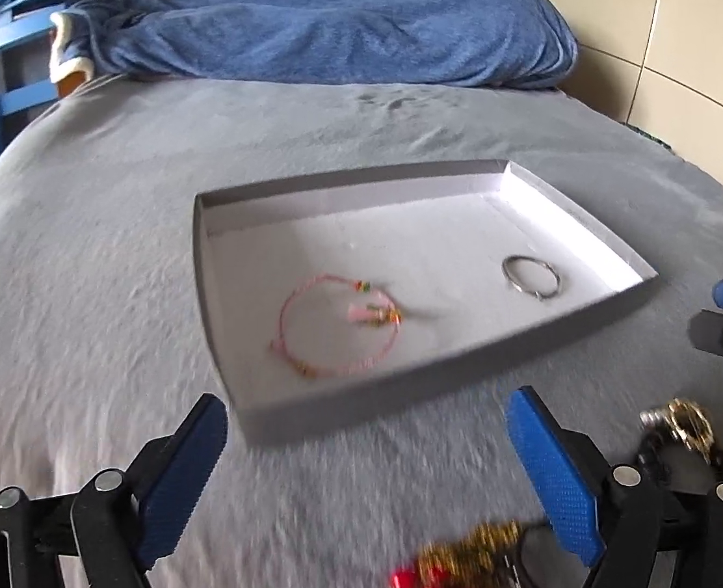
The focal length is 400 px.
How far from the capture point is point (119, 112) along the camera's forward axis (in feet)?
1.79

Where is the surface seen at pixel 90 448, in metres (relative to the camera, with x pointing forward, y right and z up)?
(0.152, -0.132, -0.075)

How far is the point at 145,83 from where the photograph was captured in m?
0.72

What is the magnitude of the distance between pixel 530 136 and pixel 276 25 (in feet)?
2.10

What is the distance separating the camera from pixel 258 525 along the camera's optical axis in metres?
0.14

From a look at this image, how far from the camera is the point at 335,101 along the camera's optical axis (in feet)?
2.01

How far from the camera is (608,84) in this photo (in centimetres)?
127.7

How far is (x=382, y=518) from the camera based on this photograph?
146mm

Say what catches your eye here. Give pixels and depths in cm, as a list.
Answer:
- grey bed cover (64, 315): 21.0 cm

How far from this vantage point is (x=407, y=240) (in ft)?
0.98

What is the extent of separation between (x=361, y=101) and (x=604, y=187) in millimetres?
404

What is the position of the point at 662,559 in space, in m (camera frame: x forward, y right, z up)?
(0.117, 0.142, -0.127)

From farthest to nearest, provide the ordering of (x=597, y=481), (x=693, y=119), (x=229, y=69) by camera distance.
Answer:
(x=693, y=119)
(x=229, y=69)
(x=597, y=481)

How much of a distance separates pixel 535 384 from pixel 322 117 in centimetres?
46.2

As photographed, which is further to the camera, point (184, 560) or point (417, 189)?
point (417, 189)

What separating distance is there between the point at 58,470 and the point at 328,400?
14.2 centimetres

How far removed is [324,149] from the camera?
443 millimetres

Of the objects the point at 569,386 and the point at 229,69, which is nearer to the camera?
the point at 569,386
